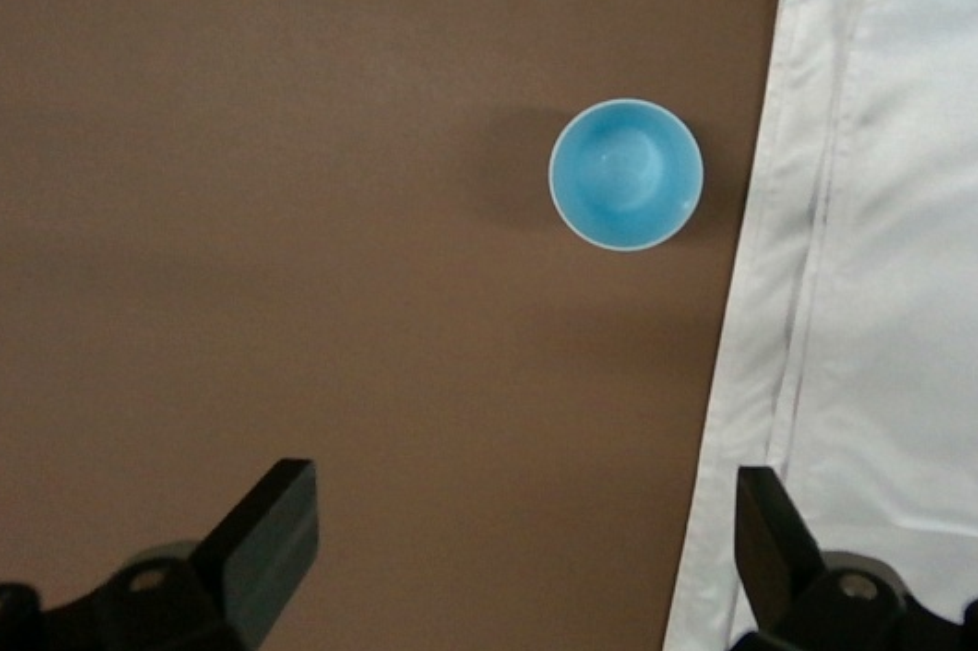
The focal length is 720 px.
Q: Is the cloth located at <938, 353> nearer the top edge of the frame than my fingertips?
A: Yes.
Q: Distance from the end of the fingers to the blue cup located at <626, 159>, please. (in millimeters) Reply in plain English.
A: From the end effector fingertips to the blue cup located at <626, 159> it is 295 mm.
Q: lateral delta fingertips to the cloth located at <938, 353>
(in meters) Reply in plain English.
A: The lateral move that lines the hand up with the cloth located at <938, 353> is 0.240 m right.
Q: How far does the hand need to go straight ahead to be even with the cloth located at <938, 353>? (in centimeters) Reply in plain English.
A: To be level with the cloth located at <938, 353>, the gripper must still advance 28.0 cm.
